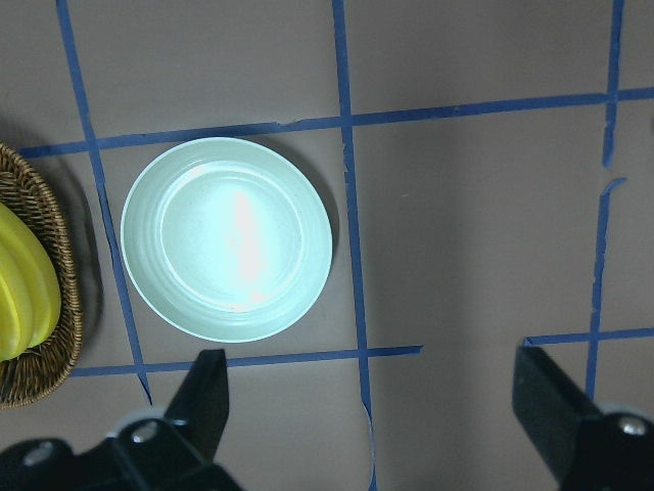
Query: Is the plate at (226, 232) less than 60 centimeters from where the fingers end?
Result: yes
